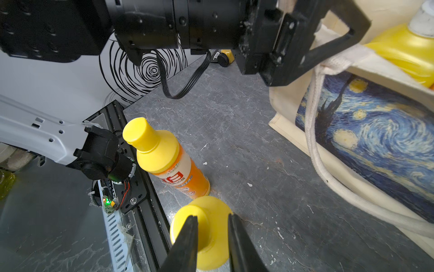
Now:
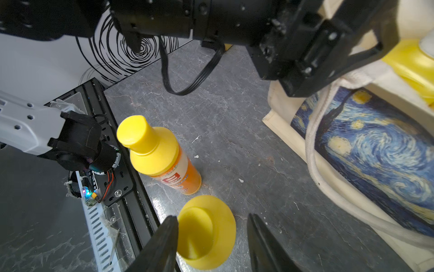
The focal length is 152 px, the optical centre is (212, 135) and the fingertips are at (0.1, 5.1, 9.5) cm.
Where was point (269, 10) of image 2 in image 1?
[240, 15]
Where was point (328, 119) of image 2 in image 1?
[329, 113]
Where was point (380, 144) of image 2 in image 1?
[387, 132]
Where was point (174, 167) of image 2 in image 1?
[175, 165]
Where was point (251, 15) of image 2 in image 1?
[224, 21]
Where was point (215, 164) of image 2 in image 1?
[223, 170]
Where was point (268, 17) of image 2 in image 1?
[240, 21]
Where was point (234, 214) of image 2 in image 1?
[243, 219]
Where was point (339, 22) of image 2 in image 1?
[297, 13]
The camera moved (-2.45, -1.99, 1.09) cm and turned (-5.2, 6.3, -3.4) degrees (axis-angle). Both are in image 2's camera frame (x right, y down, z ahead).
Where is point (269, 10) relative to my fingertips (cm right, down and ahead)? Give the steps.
Same point in image 1: (240, 15)
Lens distortion: small
Corrected for the turn = (240, 15) rotated by (5.2, -6.3, 3.4) degrees = (232, -5)
Shift in x = 232 - 269 = -37 px
Pixels from centre = 232 - 212 = 20 px
Depth = (focal length × move right - pixels from centre × move ahead) / shift = (152 × (-2.45) - 20 × 1.09) / (-37) = (-372.4 - 21.8) / (-37) = -394.2 / (-37) = 10.7 cm
Right of the camera ≈ 4.0 cm
Down from the camera ≈ -8.2 cm
From the fingertips = (right, down, depth) - fingertips = (4.0, -8.2, 10.7) - (0.1, 5.1, 9.5) = (3.9, -13.3, 1.2) cm
If I closed now, would that point be between the fingertips? no
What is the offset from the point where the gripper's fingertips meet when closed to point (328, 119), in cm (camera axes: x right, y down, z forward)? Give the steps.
Same point in image 1: (329, 113)
Lens distortion: small
Corrected for the turn = (329, 113) rotated by (5.2, -6.3, 3.4) degrees = (307, 107)
Shift in x = 307 - 328 = -21 px
Pixels from centre = 307 - 212 = 95 px
Depth = (focal length × move right - pixels from centre × move ahead) / shift = (152 × (-2.45) - 95 × 1.09) / (-21) = (-372.4 - 103.55) / (-21) = -475.95 / (-21) = 22.7 cm
Right of the camera ≈ 17.3 cm
Down from the camera ≈ -2.2 cm
From the fingertips = (right, down, depth) - fingertips = (17.3, -2.2, 22.7) - (0.1, 5.1, 9.5) = (17.2, -7.3, 13.2) cm
If I closed now, would that point be between the fingertips? no
